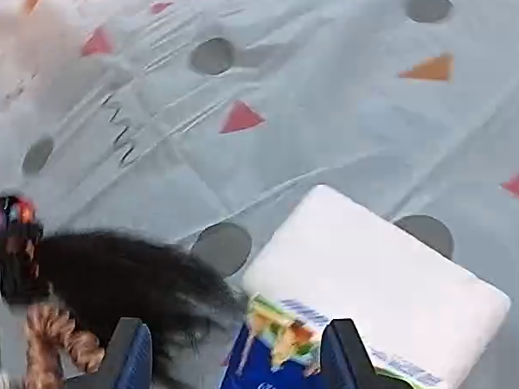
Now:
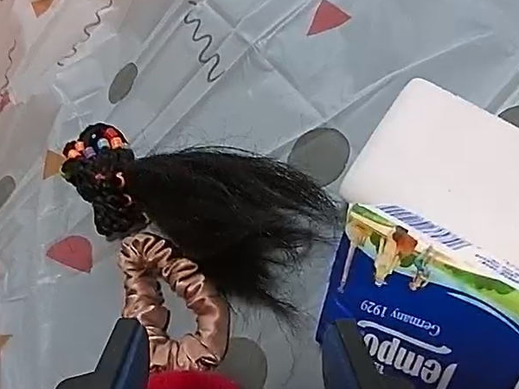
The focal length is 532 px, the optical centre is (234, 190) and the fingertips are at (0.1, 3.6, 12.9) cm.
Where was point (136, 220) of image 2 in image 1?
[40, 292]
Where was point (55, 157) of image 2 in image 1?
out of view
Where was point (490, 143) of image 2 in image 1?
[384, 248]
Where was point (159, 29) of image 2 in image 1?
[79, 108]
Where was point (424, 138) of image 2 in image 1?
[323, 241]
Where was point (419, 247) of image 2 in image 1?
[314, 338]
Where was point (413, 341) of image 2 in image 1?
out of view
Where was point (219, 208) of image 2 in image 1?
[124, 288]
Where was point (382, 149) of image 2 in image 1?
[283, 248]
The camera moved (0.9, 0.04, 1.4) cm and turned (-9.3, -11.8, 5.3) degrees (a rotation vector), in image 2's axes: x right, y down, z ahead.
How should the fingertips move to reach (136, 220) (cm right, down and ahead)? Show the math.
Match in image 1: (40, 292)
Lens distortion: too large to triangulate
Estimated depth ≈ 27.8 cm
Right of the camera = (x - centre x) × depth / focal length = (136 - 234) × 27.8 / 532 = -5.1 cm
Down from the camera = (y - centre y) × depth / focal length = (220 - 190) × 27.8 / 532 = 1.6 cm
From the fingertips = (right, down, depth) - fingertips = (-5.1, 1.6, 27.8) - (0.1, 3.6, 12.9) = (-5.2, -2.0, 14.9) cm
Between the fingers? no
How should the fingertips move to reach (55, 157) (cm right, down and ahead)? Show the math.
Match in image 1: out of view, so can't triangulate
Estimated depth ≈ 34.3 cm
Right of the camera ≈ -12.0 cm
Down from the camera ≈ -2.2 cm
From the fingertips = (right, down, depth) - fingertips = (-12.0, -2.2, 34.3) - (0.1, 3.6, 12.9) = (-12.1, -5.8, 21.4) cm
Between the fingers? no
